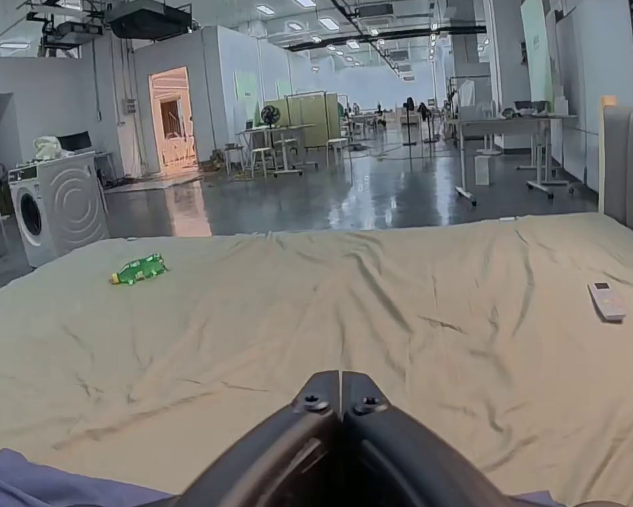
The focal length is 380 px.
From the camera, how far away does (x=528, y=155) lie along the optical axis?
5.084m

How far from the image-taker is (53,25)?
535.6 centimetres

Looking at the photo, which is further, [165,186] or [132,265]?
[165,186]

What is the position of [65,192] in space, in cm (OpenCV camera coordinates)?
(-193.1, -41.8, 249.2)

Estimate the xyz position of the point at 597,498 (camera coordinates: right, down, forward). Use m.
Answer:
(0.277, 0.262, 0.265)

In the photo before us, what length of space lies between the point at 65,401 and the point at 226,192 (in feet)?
15.807

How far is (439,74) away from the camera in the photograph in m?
6.409

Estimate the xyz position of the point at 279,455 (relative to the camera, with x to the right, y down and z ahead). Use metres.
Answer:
(-0.009, 0.044, 0.077)

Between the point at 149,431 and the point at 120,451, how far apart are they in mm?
50

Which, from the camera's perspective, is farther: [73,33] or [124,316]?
[73,33]

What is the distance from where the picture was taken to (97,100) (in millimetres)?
6751

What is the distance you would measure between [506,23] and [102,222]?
19.650 ft

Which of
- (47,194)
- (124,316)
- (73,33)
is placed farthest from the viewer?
(73,33)

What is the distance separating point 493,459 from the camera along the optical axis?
36.1cm

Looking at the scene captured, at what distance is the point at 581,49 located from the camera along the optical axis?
8.548 ft

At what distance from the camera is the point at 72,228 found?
2.581 metres

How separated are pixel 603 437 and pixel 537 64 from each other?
4313mm

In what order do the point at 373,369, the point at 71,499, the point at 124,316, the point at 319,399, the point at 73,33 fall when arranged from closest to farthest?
the point at 319,399 → the point at 71,499 → the point at 373,369 → the point at 124,316 → the point at 73,33

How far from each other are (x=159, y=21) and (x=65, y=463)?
7.731 m

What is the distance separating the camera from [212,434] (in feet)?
1.506

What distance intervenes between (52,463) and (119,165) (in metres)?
7.979

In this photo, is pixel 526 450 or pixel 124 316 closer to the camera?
pixel 526 450

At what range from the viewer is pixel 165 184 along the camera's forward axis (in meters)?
6.429
